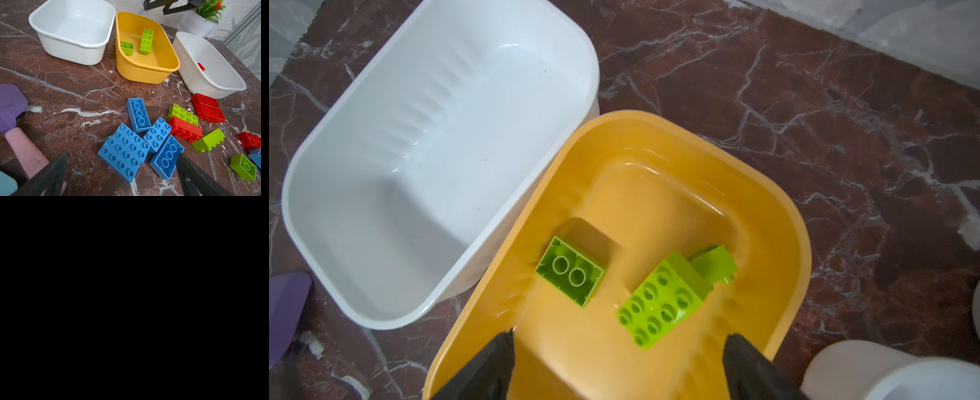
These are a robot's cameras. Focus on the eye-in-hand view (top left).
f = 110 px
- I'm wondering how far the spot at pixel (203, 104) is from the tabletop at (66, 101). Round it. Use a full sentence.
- The segment joining the tabletop at (66, 101) and the spot at pixel (203, 104) has a length of 0.33 meters.
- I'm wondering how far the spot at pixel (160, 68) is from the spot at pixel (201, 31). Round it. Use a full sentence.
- The segment joining the spot at pixel (201, 31) and the spot at pixel (160, 68) has a length of 0.32 meters.
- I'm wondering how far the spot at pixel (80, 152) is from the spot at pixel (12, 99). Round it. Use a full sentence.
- The segment joining the spot at pixel (12, 99) and the spot at pixel (80, 152) has a length of 0.13 meters.
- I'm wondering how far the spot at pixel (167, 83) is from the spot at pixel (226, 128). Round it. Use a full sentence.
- The segment joining the spot at pixel (226, 128) and the spot at pixel (167, 83) has a length of 0.19 meters.
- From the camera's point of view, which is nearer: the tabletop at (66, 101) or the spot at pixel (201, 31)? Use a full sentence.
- Between the tabletop at (66, 101) and the spot at pixel (201, 31), the lens is nearest to the tabletop at (66, 101).
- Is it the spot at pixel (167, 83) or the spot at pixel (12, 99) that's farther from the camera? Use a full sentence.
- Between the spot at pixel (12, 99) and the spot at pixel (167, 83), the one that lies farther from the camera is the spot at pixel (167, 83).
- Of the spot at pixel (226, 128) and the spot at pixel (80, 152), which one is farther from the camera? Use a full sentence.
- For the spot at pixel (80, 152) versus the spot at pixel (226, 128), the deeper object is the spot at pixel (226, 128).
